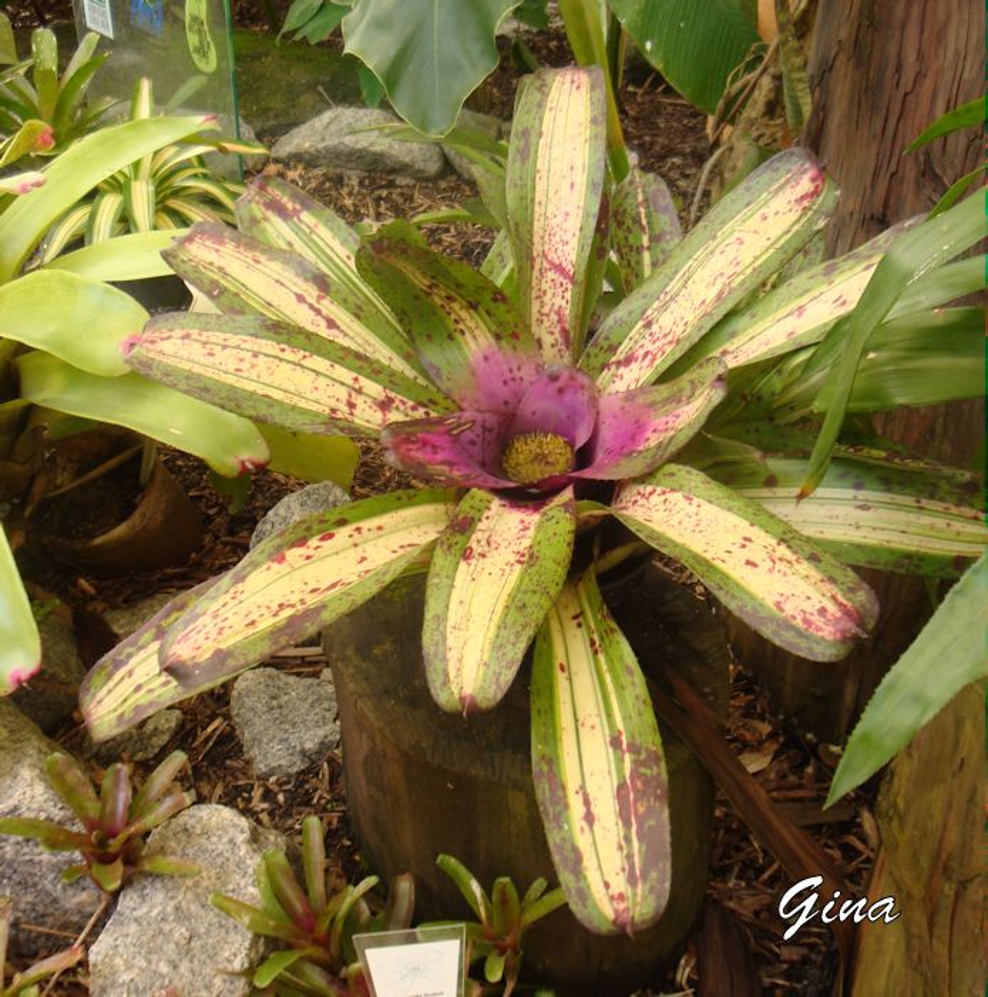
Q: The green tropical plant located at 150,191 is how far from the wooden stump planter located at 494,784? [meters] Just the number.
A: 1.126
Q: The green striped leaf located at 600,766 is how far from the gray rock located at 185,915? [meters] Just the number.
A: 0.449
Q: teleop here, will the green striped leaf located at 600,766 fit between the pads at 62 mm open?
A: no
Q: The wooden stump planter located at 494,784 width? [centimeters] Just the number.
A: 34.5
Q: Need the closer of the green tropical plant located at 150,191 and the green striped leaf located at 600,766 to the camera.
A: green striped leaf
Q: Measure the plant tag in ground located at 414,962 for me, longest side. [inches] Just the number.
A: 3.0
